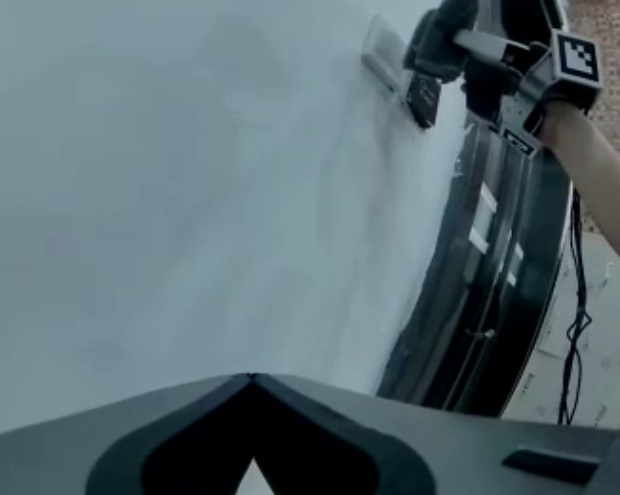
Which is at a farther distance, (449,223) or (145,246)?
(449,223)

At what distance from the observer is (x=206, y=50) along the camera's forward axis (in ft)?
0.72

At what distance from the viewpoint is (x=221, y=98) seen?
9.54 inches

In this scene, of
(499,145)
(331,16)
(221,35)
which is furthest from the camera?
(499,145)

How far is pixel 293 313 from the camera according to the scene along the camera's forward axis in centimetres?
35.6

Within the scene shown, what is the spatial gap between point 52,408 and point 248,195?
299 millimetres

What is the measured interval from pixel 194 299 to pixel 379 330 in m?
0.32

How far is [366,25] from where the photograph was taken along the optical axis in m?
0.34

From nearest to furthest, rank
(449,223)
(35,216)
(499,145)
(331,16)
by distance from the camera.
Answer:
(35,216) < (331,16) < (449,223) < (499,145)

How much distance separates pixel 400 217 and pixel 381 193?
0.06m

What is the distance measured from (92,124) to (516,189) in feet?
5.09

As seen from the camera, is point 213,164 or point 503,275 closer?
point 213,164

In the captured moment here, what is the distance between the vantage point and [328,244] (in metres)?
0.37

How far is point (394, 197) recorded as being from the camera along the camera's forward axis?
43.5cm

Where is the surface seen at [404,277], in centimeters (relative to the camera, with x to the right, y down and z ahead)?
(16.1, 5.1, 49.2)

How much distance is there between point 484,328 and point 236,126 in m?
1.34

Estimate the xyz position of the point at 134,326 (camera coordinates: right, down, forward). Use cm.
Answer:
(-16.3, 7.9, 23.8)

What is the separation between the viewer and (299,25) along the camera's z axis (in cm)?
27.5

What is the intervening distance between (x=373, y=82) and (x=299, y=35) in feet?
0.43

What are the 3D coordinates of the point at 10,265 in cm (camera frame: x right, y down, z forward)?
(-24.0, 2.2, 16.0)

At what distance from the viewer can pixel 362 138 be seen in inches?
14.53

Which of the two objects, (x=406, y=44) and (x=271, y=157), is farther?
(x=406, y=44)

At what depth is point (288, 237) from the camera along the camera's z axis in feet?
1.07
